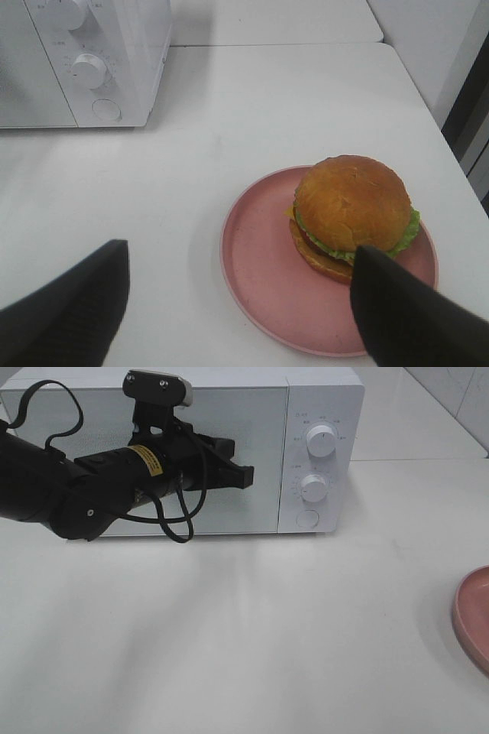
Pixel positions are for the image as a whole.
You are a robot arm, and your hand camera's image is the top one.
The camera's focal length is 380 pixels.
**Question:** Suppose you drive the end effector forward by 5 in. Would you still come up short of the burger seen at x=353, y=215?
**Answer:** Yes.

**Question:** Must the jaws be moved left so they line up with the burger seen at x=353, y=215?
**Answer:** No.

